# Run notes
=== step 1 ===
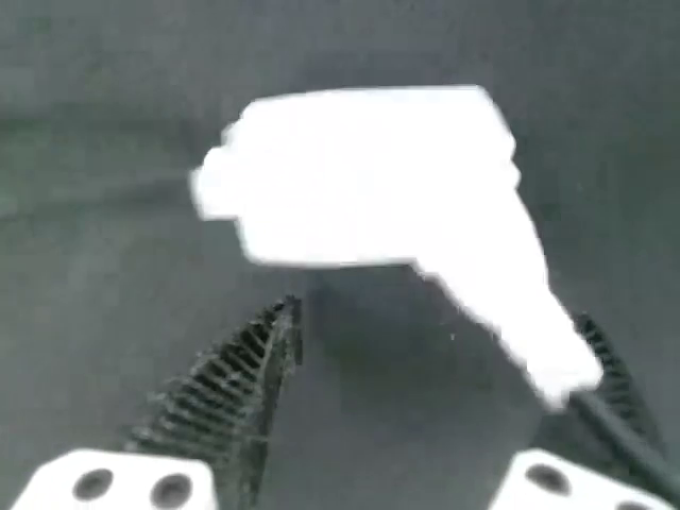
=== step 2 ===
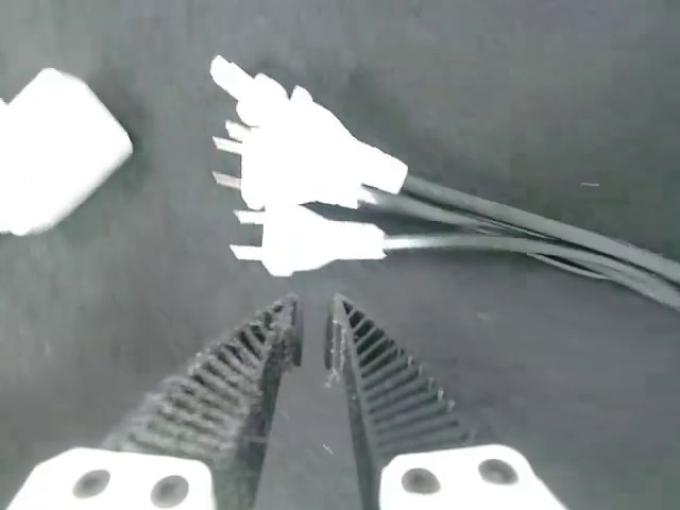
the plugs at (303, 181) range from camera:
15.4 cm
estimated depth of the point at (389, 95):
16.6 cm
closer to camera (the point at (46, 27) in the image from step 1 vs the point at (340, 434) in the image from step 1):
the point at (46, 27) in the image from step 1
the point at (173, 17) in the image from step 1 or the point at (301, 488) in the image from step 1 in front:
the point at (173, 17) in the image from step 1
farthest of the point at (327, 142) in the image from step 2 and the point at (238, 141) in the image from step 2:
the point at (238, 141) in the image from step 2
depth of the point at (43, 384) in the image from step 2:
20.5 cm
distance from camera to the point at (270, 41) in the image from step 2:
16.8 cm
